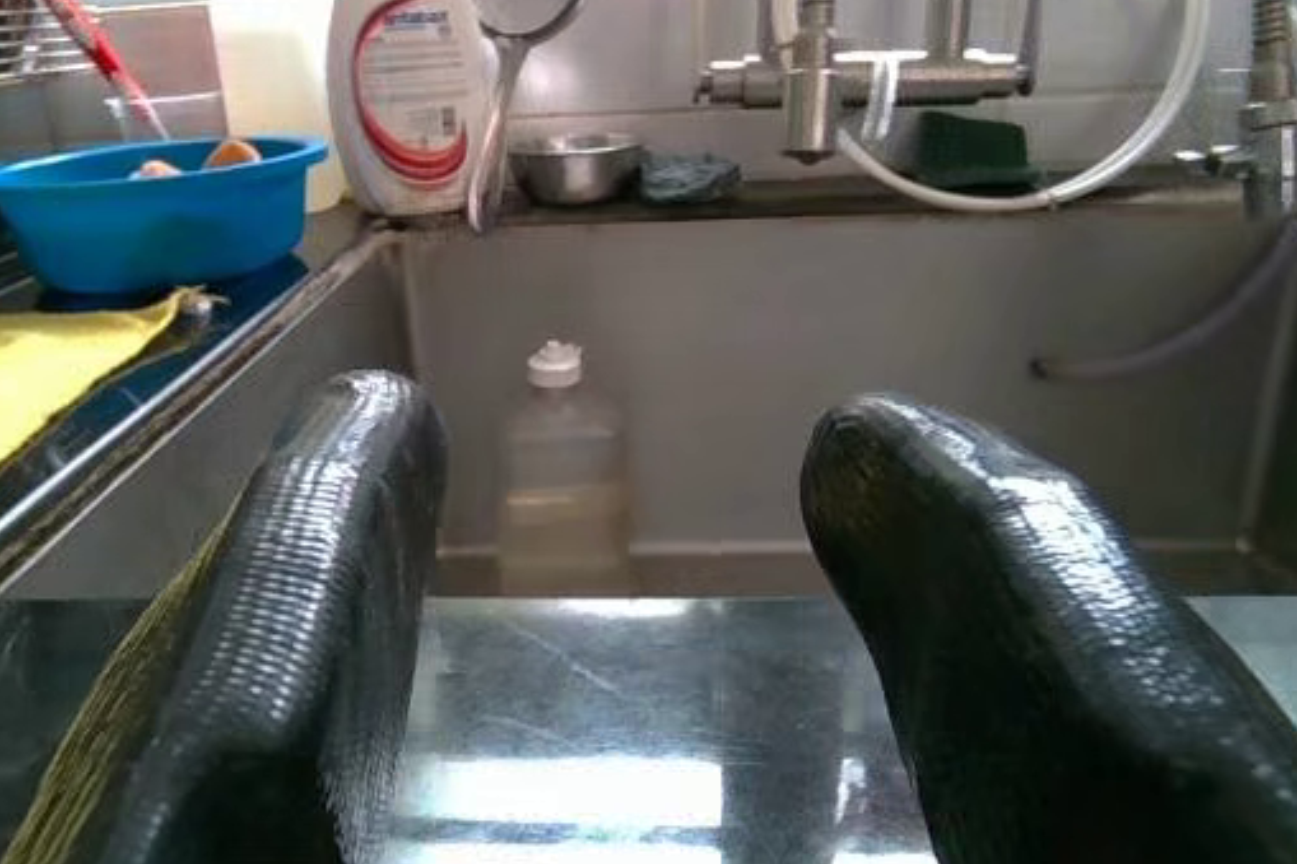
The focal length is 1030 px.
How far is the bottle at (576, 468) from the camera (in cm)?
58.4
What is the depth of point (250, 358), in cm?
38.6
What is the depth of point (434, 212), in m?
0.590
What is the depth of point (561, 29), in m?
0.583
